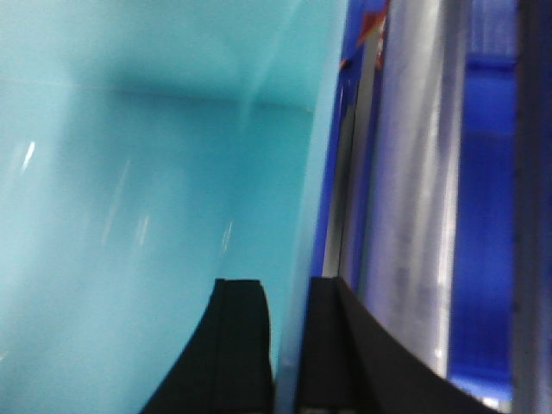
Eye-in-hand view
Report the depth difference of pixel (216, 77) with respect to the steel bar at (405, 172). Give it in meters. Reply in plain English. From the viewpoint, pixel (216, 77) is farther than the steel bar at (405, 172) by approximately 0.032 m.
Pixel (22, 200) and pixel (408, 384): which of them is farther from the lens? Reply in plain English. From the camera's viewpoint, the farther of pixel (22, 200) and pixel (408, 384) is pixel (22, 200).
Compared to pixel (213, 399), how much farther from the lens is pixel (197, 197)? Give it in meters. Reply in plain English. Measured from the camera, pixel (197, 197) sits behind pixel (213, 399) by 0.141 m.
Assess if pixel (108, 306) is at a larger distance from the camera than pixel (305, 316). yes
